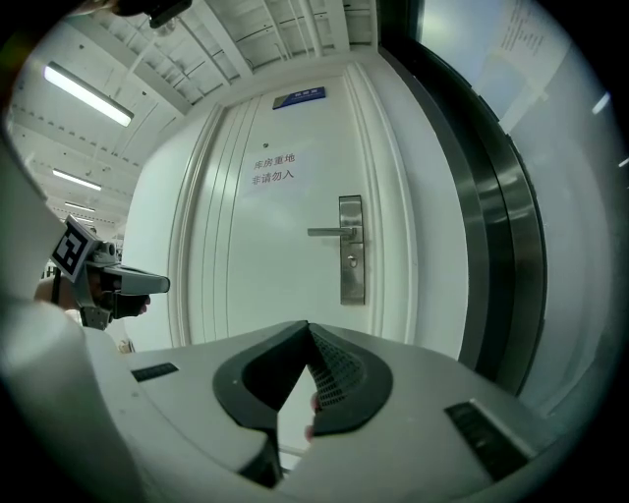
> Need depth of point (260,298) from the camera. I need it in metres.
Point (260,298) sits about 0.479 m away.
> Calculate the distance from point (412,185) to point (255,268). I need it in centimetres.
It's about 58.7 cm.
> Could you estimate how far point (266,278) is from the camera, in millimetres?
The depth is 485 mm.
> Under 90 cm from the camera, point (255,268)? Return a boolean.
True
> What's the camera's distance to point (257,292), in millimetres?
About 484 mm.
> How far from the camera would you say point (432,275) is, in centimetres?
Maybe 34.6 cm.
